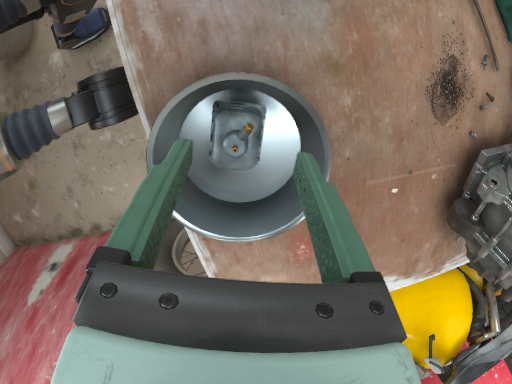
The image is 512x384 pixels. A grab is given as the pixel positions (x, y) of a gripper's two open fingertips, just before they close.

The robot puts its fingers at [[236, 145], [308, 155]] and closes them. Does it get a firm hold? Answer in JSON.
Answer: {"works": false, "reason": "finger_hits_object"}

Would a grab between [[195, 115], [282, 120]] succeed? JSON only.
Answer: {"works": true}

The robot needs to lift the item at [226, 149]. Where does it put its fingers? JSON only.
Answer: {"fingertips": [[200, 131], [274, 140]]}

